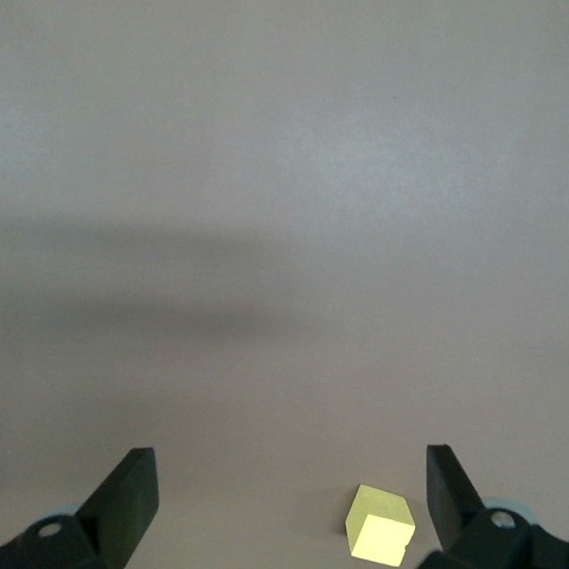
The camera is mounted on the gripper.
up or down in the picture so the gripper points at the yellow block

In the picture, down.

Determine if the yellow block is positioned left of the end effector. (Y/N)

N

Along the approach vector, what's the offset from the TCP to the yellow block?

34.4cm ahead.

